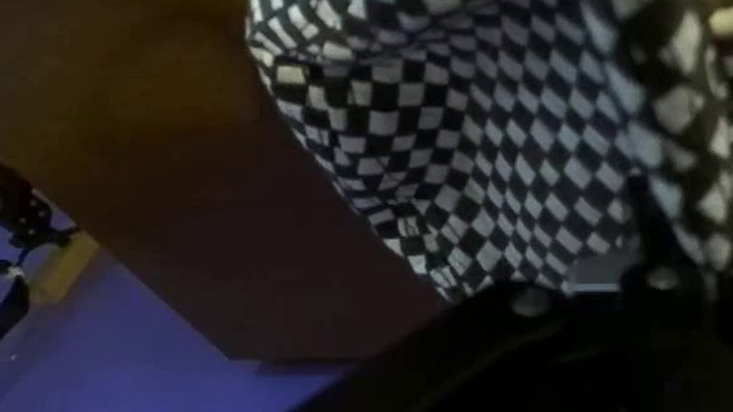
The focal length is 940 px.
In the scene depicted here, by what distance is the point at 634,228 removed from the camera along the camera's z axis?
0.14 meters

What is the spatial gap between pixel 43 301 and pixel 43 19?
520 mm

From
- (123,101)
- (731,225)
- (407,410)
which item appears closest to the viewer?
(407,410)

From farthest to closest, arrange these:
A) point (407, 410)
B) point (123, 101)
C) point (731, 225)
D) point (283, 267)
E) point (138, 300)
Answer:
point (138, 300) → point (283, 267) → point (123, 101) → point (731, 225) → point (407, 410)

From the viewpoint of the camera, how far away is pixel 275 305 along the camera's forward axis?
21.65 inches

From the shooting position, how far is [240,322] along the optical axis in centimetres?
58.6

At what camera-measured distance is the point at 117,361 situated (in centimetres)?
74.5

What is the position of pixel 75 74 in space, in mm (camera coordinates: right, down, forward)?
(-128, -60, 439)

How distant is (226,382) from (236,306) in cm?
10.3

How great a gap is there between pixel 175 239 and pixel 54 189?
0.227 ft

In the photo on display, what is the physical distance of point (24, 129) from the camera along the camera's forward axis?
1.622ft

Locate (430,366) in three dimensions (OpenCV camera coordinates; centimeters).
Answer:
(0.8, 1.9, 11.0)

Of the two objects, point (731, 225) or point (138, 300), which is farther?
point (138, 300)

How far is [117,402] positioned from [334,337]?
0.22 m

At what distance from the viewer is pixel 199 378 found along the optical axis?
671mm

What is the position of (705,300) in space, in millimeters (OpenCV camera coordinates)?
(47, 13, 127)

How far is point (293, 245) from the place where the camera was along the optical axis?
489 mm

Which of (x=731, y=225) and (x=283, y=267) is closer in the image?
(x=731, y=225)

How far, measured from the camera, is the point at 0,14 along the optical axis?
1.398 ft

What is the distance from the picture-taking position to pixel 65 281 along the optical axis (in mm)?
894

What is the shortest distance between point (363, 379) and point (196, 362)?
59.5 cm

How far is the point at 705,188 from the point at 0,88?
0.41 m
